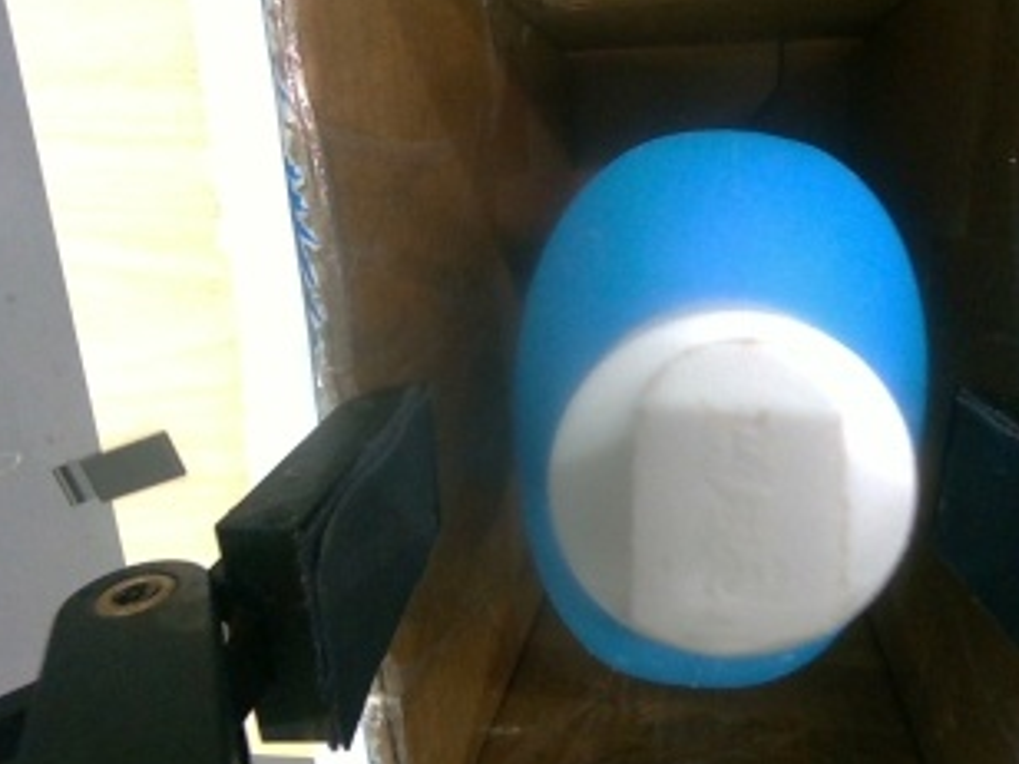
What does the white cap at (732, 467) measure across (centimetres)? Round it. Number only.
3
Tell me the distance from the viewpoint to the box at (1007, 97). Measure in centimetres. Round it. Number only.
11
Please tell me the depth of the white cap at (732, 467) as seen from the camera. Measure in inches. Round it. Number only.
2
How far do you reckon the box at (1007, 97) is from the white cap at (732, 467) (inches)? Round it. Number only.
4
